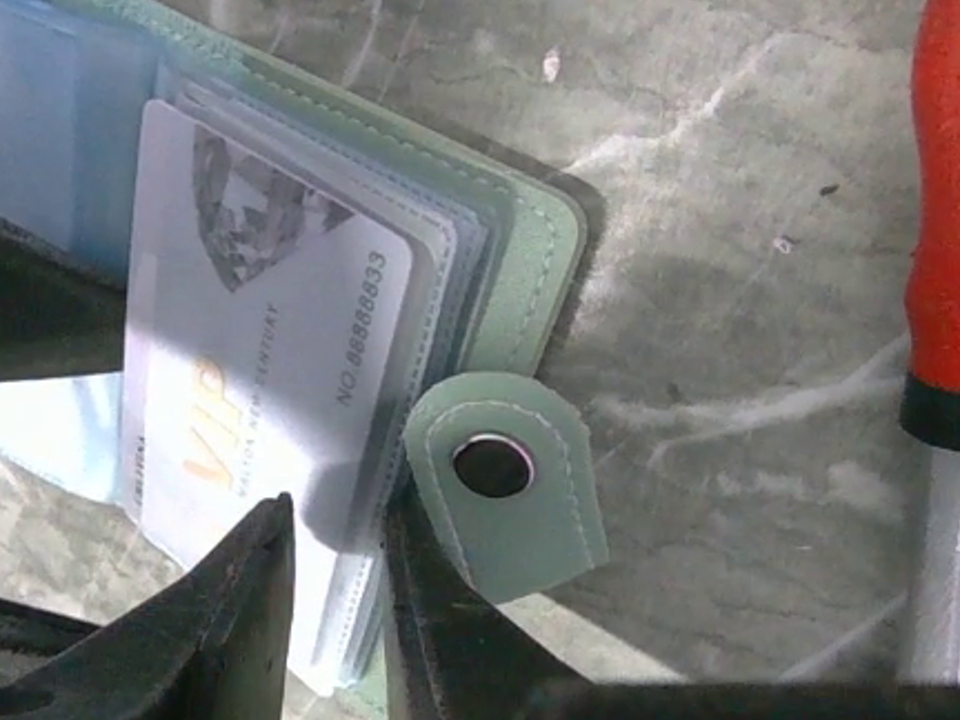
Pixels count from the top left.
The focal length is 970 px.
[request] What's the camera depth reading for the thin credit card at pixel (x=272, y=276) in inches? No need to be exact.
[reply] 6 inches
